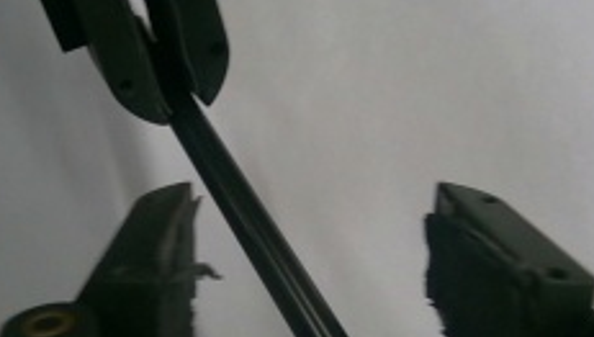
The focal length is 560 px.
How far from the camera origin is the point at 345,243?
0.554ft

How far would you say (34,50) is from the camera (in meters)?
0.18

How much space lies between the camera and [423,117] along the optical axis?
187mm

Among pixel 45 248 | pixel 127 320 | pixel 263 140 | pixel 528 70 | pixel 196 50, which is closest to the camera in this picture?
pixel 127 320

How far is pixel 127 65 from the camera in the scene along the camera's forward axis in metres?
0.10

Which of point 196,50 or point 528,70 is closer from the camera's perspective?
point 196,50

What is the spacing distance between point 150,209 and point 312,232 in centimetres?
8.3

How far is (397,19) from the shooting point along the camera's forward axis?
0.20m

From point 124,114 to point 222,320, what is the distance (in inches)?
2.77

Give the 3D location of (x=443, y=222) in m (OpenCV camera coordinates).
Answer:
(0.024, 0.009, 0.095)

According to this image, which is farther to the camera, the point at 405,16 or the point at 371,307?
the point at 405,16

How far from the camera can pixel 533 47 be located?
0.662 feet

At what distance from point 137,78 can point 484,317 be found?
7.3cm

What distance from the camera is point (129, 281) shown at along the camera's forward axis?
7.0cm

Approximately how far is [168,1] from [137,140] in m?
0.07

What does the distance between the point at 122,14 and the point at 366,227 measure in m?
0.10

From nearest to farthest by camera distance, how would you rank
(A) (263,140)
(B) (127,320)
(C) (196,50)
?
1. (B) (127,320)
2. (C) (196,50)
3. (A) (263,140)

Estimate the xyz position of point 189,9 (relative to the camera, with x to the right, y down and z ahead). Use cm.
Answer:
(-2.0, -2.9, 10.4)

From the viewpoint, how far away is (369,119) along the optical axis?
184 millimetres

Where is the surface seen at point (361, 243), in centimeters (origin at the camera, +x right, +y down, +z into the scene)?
(1.9, 2.3, 17.0)

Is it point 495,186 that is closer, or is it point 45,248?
point 45,248

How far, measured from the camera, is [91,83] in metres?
0.17
